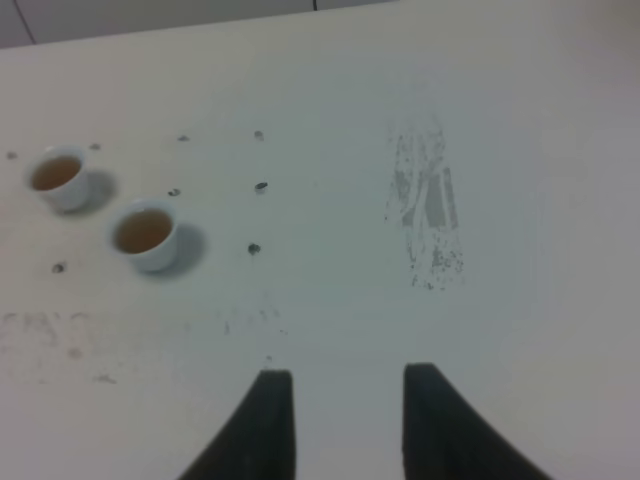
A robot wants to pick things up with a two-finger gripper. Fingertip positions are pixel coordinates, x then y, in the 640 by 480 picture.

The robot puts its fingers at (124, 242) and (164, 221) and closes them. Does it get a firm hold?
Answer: No

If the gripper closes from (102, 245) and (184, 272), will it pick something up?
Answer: Yes

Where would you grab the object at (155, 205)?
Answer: [[109, 281], [196, 220]]

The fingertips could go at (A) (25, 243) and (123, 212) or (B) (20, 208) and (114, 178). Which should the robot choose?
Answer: B

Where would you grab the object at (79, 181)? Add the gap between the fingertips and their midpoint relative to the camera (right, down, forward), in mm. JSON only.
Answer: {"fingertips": [[23, 204], [110, 174]], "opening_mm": 75, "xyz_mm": [-215, -47, 520]}

